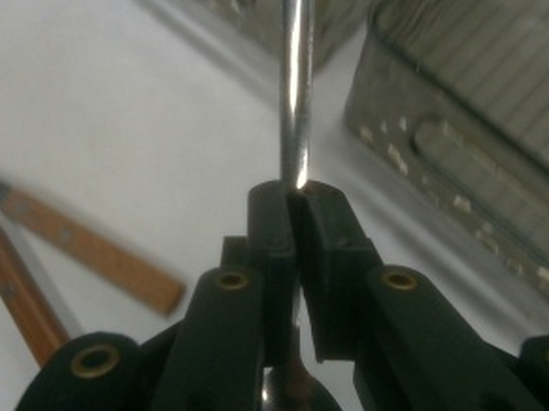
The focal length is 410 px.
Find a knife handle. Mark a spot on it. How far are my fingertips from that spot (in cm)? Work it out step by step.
Where the fingertips would meet: pixel (288, 208), depth ≈ 11.2 cm
Knife handle: pixel (34, 319), depth ≈ 18.2 cm
Ahead = object depth − fingertip depth = 18.2 − 11.2 = 7.0 cm
Right of the fingertips ≈ -10.7 cm
Down from the fingertips ≈ 5.4 cm
Total distance = √(ahead² + right² + down²) = √(7.0² + (-10.7)² + 5.4²) = 13.9 cm
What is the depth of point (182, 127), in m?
0.214
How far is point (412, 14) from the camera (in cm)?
16.5
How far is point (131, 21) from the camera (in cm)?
23.3
